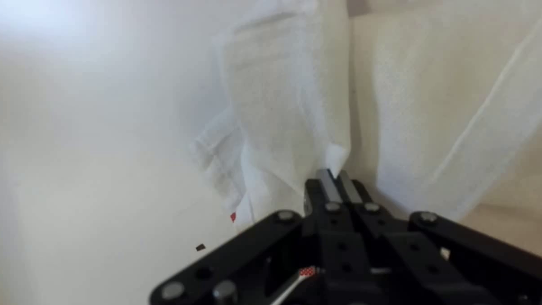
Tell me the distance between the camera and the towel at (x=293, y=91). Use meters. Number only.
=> 0.17
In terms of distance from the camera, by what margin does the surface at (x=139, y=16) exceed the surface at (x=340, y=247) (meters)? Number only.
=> 0.14
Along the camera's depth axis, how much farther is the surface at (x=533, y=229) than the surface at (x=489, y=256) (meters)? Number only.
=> 0.11
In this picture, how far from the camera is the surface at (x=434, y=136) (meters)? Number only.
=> 0.17
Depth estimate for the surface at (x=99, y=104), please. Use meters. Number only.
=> 0.25
